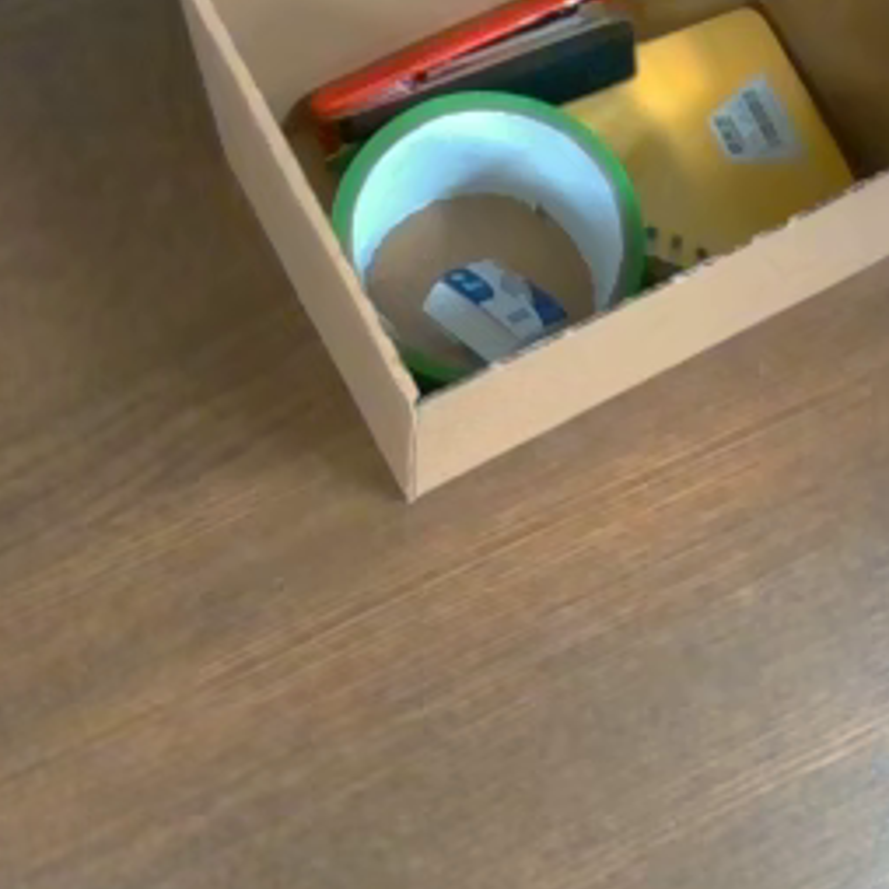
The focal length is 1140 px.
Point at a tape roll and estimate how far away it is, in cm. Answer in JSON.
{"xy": [474, 145], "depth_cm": 34.4}
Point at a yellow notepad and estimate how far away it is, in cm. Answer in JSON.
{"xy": [715, 131], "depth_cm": 36.0}
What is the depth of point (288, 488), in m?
0.36
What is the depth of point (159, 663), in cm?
35.2
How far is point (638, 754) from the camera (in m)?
0.35
